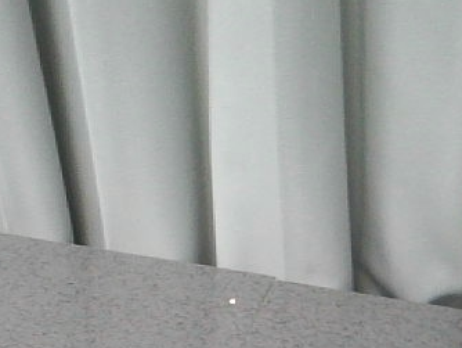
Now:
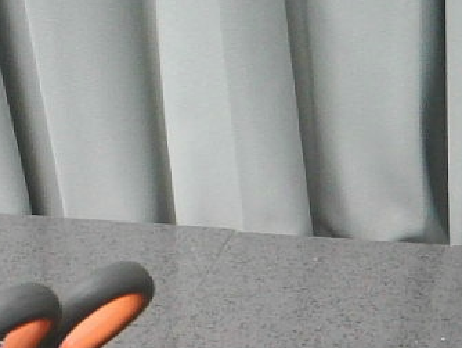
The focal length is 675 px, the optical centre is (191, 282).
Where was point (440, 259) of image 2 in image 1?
out of view
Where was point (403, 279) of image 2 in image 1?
out of view
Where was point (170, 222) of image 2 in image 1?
[211, 263]
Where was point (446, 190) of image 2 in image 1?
out of view
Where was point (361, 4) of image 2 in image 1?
[420, 70]
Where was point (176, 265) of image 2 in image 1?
[215, 321]
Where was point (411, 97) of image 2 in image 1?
out of view
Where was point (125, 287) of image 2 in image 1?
out of view
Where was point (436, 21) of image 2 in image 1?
out of view
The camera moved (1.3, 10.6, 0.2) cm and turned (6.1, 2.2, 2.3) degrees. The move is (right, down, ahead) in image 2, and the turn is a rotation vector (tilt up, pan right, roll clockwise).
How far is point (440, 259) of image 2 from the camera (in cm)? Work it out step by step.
Same point in image 1: out of view, so can't triangulate
Depth ≈ 53.6 cm
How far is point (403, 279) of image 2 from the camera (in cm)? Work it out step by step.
Same point in image 1: out of view, so can't triangulate
Depth ≈ 51.1 cm
